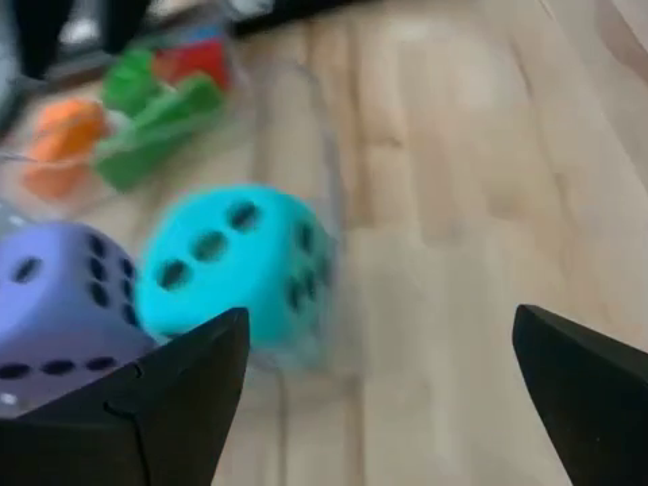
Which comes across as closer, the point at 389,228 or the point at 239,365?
the point at 239,365

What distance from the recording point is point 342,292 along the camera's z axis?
27.6 cm

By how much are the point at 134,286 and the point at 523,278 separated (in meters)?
0.243

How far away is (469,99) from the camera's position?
331mm

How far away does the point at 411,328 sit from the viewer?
0.817 ft

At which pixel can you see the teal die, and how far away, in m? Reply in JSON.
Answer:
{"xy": [239, 270], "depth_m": 0.201}

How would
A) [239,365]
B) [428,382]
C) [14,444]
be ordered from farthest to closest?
[428,382]
[239,365]
[14,444]

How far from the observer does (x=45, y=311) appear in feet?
0.751

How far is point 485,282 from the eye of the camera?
250 millimetres

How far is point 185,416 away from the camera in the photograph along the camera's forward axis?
0.074 metres

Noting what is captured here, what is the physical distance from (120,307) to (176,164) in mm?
168

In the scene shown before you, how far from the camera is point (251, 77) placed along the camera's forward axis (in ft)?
1.419

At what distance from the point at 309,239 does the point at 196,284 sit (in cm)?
6.1

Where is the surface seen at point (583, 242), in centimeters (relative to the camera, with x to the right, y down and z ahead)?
(15.0, 0.0, 24.4)

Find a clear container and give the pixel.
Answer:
(138, 108)

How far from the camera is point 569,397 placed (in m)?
0.081

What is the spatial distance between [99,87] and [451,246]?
1.471 ft

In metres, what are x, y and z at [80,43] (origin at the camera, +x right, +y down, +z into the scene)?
(-0.301, -0.247, 0.553)

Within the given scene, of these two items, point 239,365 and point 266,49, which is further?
point 266,49
